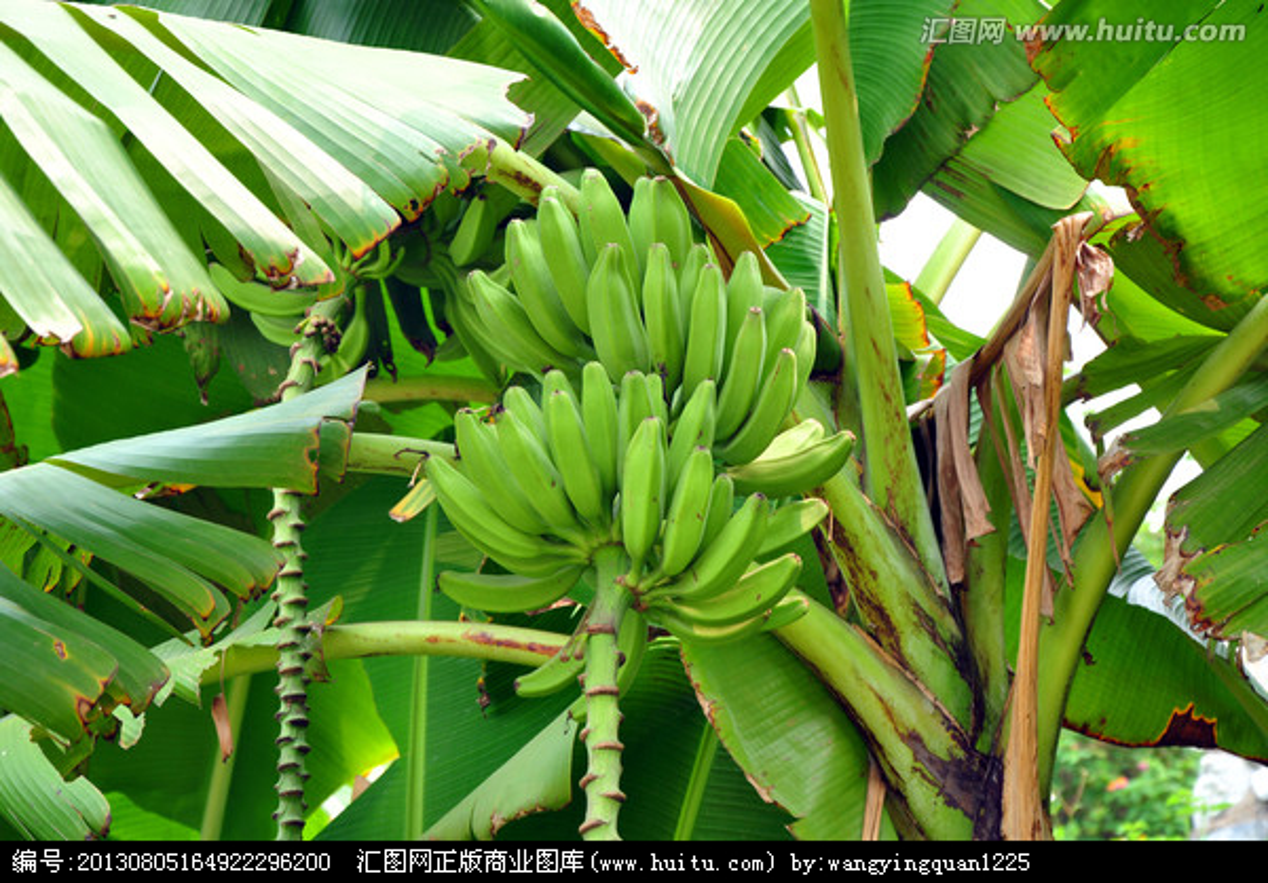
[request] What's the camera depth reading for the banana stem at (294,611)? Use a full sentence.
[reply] The camera is separated from the banana stem at (294,611) by 1.59 metres.
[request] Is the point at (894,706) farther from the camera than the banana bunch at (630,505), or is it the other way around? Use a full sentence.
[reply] Of the point at (894,706) and the banana bunch at (630,505), the one with the larger depth is the point at (894,706).
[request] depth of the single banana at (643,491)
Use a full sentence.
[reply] The distance between the lens and the single banana at (643,491) is 1.35 metres.
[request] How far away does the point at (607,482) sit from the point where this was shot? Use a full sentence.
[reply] The point at (607,482) lies at roughly 1.44 metres from the camera.
